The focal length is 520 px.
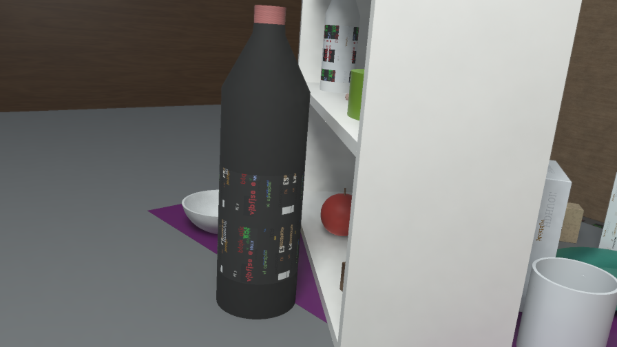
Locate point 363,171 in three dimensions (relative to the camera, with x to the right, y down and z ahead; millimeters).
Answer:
(45, -1, 430)

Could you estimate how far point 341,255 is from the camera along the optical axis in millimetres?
678

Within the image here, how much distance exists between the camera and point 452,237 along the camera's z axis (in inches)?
18.00

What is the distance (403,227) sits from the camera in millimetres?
449

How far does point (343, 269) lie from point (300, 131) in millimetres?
169

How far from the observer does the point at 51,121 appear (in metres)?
1.404

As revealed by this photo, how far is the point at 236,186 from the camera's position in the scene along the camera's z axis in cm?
50.7

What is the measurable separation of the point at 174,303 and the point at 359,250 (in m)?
0.230

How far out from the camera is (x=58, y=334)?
0.492 meters

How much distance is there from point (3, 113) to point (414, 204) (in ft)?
4.573

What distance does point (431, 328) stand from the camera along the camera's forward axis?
1.577 feet

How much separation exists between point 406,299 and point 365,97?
7.36 inches

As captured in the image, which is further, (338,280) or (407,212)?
(338,280)

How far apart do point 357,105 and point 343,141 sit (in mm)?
67

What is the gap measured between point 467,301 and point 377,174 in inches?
6.02

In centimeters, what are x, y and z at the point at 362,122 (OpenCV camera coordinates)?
(4.3, -4.1, 42.0)

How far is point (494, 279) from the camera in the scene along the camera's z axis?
47.5 cm

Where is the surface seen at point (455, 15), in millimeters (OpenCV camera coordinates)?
(114, -122, 403)

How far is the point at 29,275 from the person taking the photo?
0.595 metres

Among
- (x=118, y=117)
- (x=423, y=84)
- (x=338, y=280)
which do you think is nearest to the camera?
(x=423, y=84)

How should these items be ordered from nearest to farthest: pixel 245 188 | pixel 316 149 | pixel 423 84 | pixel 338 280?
pixel 423 84 < pixel 245 188 < pixel 338 280 < pixel 316 149

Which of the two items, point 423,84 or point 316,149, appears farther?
point 316,149
